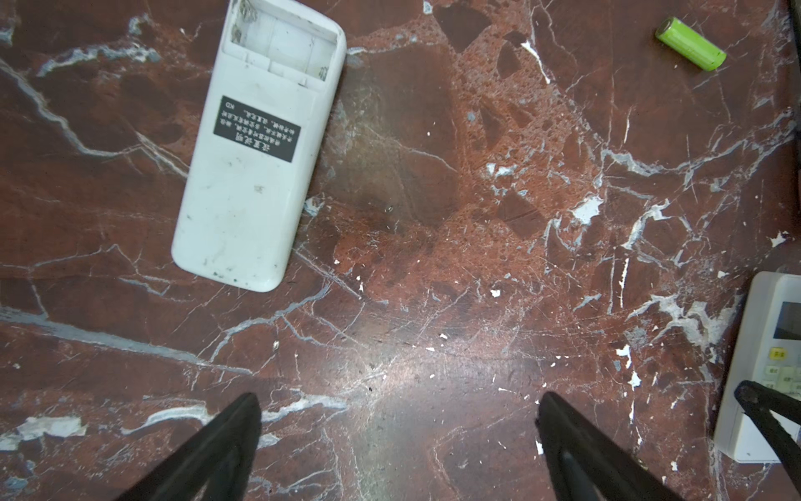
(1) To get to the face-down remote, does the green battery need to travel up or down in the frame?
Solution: down
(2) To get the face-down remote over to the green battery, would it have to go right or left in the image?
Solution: right
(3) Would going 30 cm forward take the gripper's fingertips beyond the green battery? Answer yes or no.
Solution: yes
